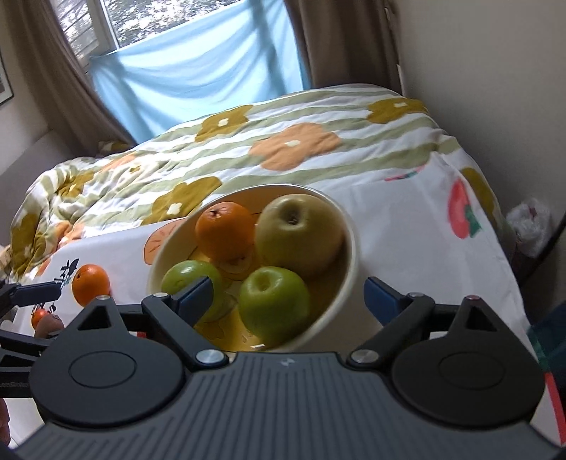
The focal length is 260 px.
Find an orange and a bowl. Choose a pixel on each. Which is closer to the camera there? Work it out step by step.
Orange: at (225, 229), depth ≈ 23.8 cm
Bowl: at (331, 288), depth ≈ 19.9 cm
Comparison: 19.9 < 23.8
Closer: bowl
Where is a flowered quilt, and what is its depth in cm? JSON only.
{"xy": [360, 133], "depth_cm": 77.3}
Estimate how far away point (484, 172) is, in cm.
71.1
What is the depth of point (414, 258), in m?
0.22
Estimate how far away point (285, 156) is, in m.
0.77
